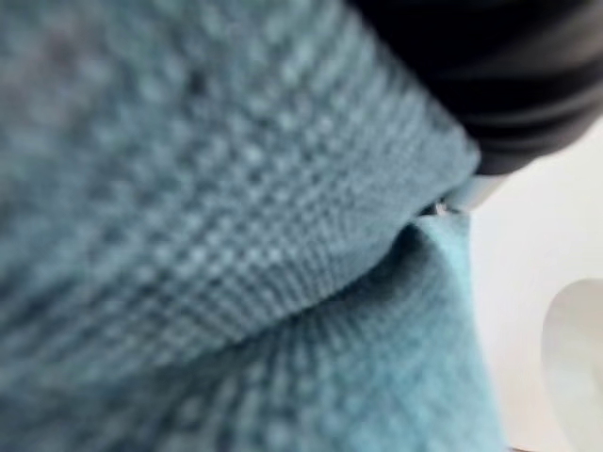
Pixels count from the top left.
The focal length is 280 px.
true distance the surface at (382, 417) to the surface at (363, 199):
41mm
distance from camera to the surface at (35, 173):
28mm
the surface at (466, 364) depth from viewpoint:
64mm
the surface at (103, 298) distance to camera:
36mm
